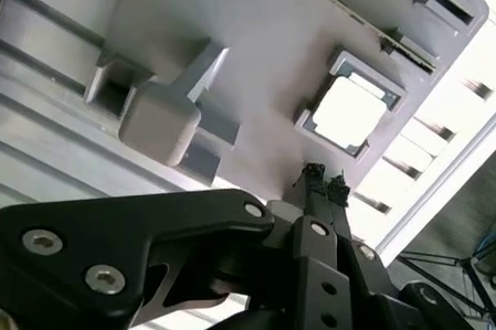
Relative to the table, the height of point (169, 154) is 14.7 centimetres.
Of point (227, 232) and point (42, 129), point (42, 129) is lower.
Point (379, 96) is 1.9 centimetres above the table.
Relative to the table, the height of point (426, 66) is 3.0 centimetres.
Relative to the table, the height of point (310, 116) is 1.8 centimetres.
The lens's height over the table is 33.3 centimetres.
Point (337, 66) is 2.0 centimetres above the table.
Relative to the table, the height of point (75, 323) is 28.4 centimetres.
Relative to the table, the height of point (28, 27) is 0.0 centimetres.
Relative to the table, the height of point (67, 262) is 27.6 centimetres.
